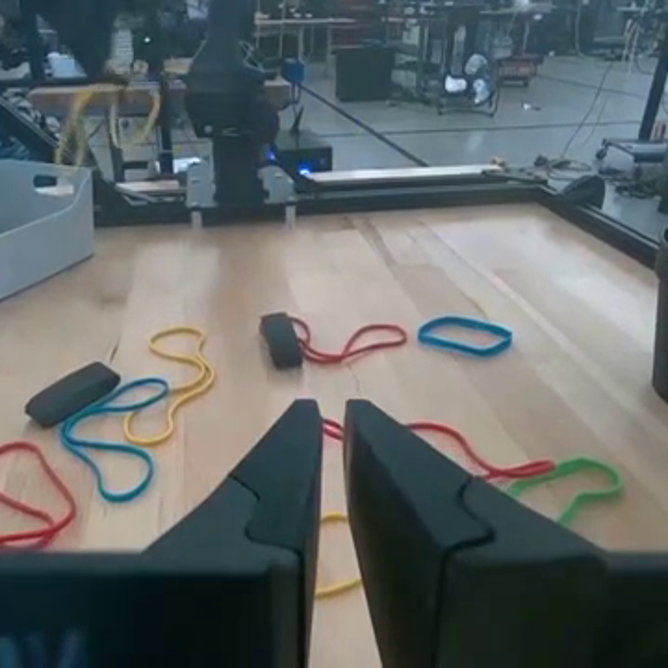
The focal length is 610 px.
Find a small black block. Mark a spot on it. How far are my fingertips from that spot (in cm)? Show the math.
Where the fingertips would meet: at (339, 435), depth ~ 10.9 cm
Small black block: at (89, 381), depth ~ 38.0 cm
Forward = object depth - fingertip depth = 38.0 - 10.9 = 27.1 cm
Right of the fingertips ~ -13.1 cm
Down from the fingertips ~ 1.2 cm
Distance = sqrt(forward**2 + right**2 + down**2) = sqrt(27.1**2 + (-13.1)**2 + 1.2**2) = 30.1 cm
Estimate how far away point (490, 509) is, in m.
0.066
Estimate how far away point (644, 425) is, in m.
0.355
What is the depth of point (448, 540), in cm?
6.2
